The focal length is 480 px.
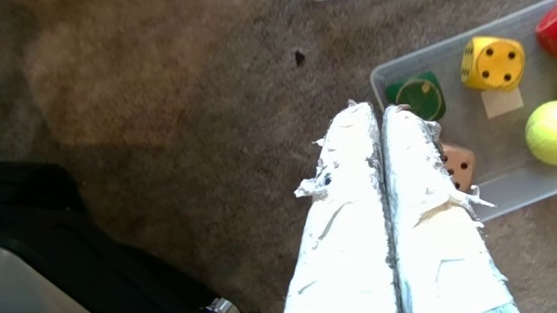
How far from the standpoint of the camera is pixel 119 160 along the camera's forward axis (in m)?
0.58

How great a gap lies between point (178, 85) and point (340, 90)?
183mm

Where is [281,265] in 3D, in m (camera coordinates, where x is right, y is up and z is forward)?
(0.005, -0.129, 0.580)

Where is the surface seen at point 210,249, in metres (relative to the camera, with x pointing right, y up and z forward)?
(-0.078, -0.110, 0.589)

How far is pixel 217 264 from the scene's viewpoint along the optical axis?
0.59m

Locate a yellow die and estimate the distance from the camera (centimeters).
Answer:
(493,63), 45.0 centimeters

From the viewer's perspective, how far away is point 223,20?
1.765 ft

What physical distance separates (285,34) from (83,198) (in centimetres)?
30.6

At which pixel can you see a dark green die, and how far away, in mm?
(418, 94), 466 mm

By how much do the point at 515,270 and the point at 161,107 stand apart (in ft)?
1.48

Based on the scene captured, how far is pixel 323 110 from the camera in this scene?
0.54 m

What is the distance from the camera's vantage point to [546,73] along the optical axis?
0.48 meters

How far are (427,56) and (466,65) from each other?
0.05m

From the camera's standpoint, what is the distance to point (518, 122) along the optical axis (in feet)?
1.64

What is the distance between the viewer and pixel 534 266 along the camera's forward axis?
0.53 m

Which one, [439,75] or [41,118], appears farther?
[41,118]

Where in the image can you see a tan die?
[459,165]

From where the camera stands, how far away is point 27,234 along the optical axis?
34.4 centimetres

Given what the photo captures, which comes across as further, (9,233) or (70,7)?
(70,7)

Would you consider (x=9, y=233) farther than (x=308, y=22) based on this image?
No
